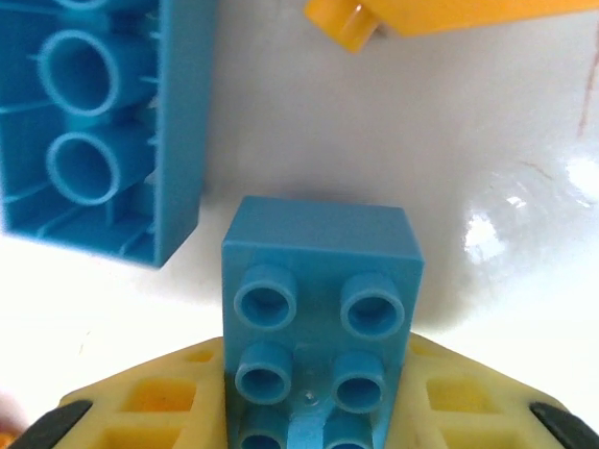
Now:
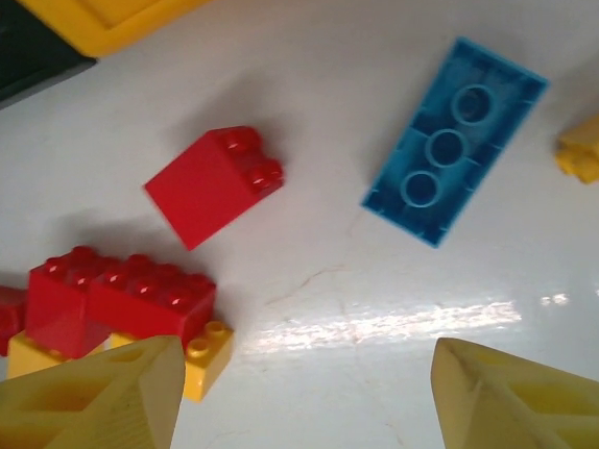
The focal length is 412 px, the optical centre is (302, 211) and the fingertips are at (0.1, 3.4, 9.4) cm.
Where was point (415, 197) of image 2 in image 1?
[81, 186]
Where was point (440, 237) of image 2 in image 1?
[155, 247]
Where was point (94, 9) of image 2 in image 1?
out of view
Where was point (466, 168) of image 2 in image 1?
[131, 101]
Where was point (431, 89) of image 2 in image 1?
out of view
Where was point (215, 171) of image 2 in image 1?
out of view
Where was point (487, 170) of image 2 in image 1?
[162, 89]
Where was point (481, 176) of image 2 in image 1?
[159, 106]
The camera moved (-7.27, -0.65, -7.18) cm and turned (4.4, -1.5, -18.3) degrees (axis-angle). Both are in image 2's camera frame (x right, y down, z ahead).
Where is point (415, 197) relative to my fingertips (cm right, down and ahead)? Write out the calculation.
Match in image 1: (81, 186)
Lens distortion: small
Corrected for the turn = (81, 186) rotated by (-4.4, 1.5, 18.3) degrees = (110, 152)
Shift in x = 110 - 415 = -305 px
Pixels from centre = 110 - 302 = -192 px
Depth = (focal length · move right - pixels from centre · move ahead) / shift = (412 · (-7.27) - (-192) · (-7.18)) / (-305) = (-2995.24 - 1378.56) / (-305) = -4373.8 / (-305) = 14.3 cm
Right of the camera = (x - centre x) · depth / focal length = (415 - 302) · 14.3 / 412 = 3.9 cm
Down from the camera = (y - centre y) · depth / focal length = (197 - 211) · 14.3 / 412 = -0.5 cm
Offset = (right, down, depth) - fingertips = (3.9, -0.5, 14.3) - (0.1, 3.4, 9.4) = (3.8, -3.9, 4.9) cm
If I closed now, would that point be between the fingertips? no
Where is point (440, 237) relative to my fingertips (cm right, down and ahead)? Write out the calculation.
Match in image 1: (155, 247)
Lens distortion: small
Corrected for the turn = (155, 247) rotated by (-4.4, 1.5, 18.3) degrees = (157, 232)
Shift in x = 157 - 440 = -283 px
Pixels from centre = 157 - 302 = -145 px
Depth = (focal length · move right - pixels from centre · move ahead) / shift = (412 · (-7.27) - (-145) · (-7.18)) / (-283) = (-2995.24 - 1041.1) / (-283) = -4036.34 / (-283) = 14.3 cm
Right of the camera = (x - centre x) · depth / focal length = (440 - 302) · 14.3 / 412 = 4.8 cm
Down from the camera = (y - centre y) · depth / focal length = (237 - 211) · 14.3 / 412 = 0.9 cm
Offset = (right, down, depth) - fingertips = (4.8, 0.9, 14.3) - (0.1, 3.4, 9.4) = (4.7, -2.5, 4.9) cm
If I closed now, would that point be between the fingertips? no
